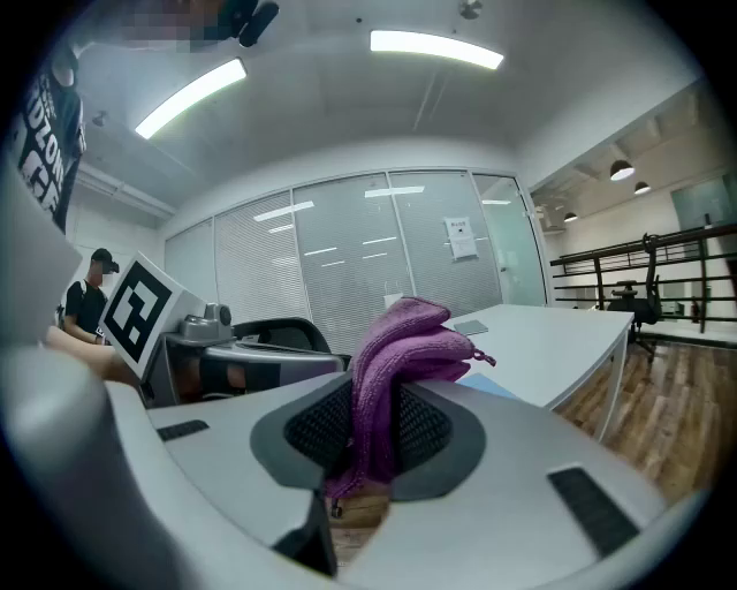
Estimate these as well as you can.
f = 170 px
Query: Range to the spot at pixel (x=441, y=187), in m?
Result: 1.90
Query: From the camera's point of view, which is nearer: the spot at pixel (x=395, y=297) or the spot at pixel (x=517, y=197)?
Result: spot at pixel (x=395, y=297)
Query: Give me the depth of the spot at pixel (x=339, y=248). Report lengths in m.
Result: 1.81
